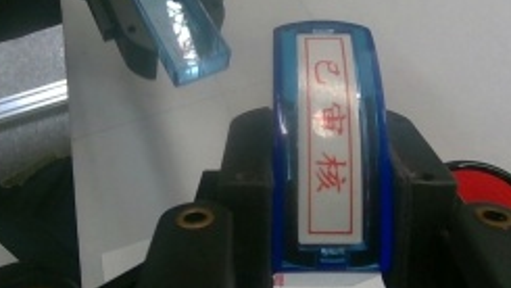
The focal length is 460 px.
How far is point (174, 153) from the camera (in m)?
0.29
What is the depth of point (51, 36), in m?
1.52
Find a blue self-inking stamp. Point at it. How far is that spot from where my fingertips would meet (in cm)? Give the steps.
Where the fingertips would meet: pixel (312, 146), depth ≈ 11.2 cm
Blue self-inking stamp: pixel (334, 216), depth ≈ 8.4 cm
Forward = object depth − fingertip depth = 8.4 − 11.2 = -2.8 cm
Right of the fingertips ≈ 0.2 cm
Down from the fingertips ≈ 1.1 cm
Straight-line distance = √(forward² + right² + down²) = √((-2.8)² + 0.2² + 1.1²) = 3.0 cm
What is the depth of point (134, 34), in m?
0.16
